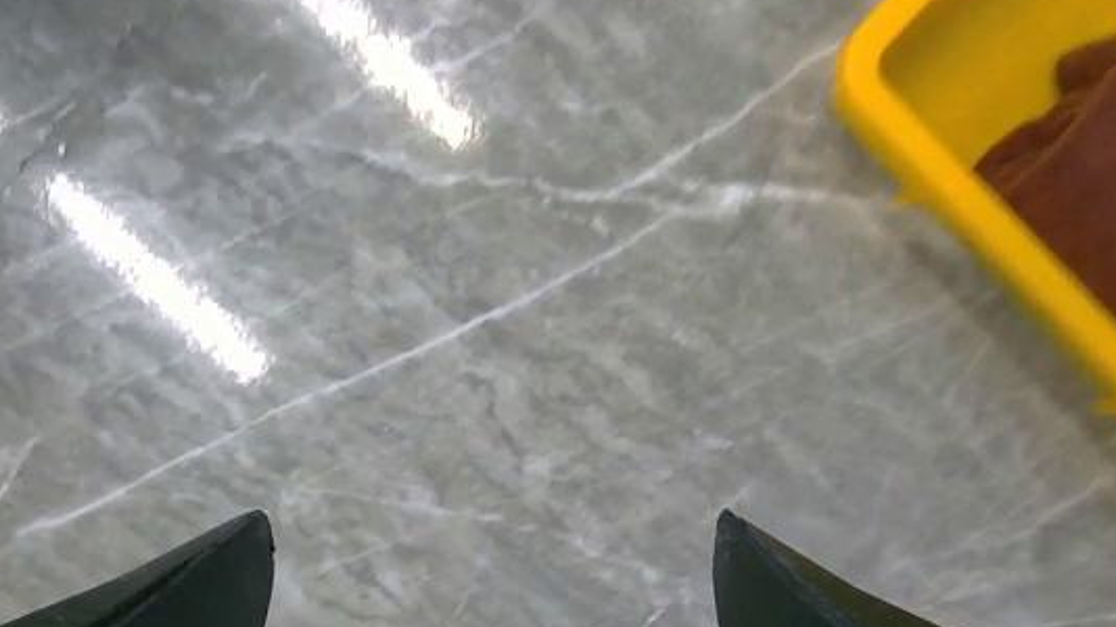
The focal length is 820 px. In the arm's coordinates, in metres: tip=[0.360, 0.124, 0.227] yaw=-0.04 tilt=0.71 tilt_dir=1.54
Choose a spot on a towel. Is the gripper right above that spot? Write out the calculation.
Towel: at (1083, 170)
Spot straight below the gripper: (516, 396)
Offset right in the image ≈ 0.196 m
Offset up in the image ≈ 0.086 m
Image right, in the arm's axes = (cos(yaw), sin(yaw)) = (cos(-0.04), sin(-0.04)) = (0.999, -0.040)
Image up, in the arm's axes = (-sin(yaw), cos(yaw)) = (0.040, 0.999)
Move = offset right × image right + offset up × image up = 0.196 × (0.999, -0.040) + 0.086 × (0.040, 0.999) = (0.199, 0.078) m
Goal = tip + move = (0.360, 0.124) + (0.199, 0.078) = (0.559, 0.202) m
Distance to move = √(0.199² + 0.078²) = 0.214 m
Lined up (within 0.02 m)? 0.214 ≥ 0.02, so no
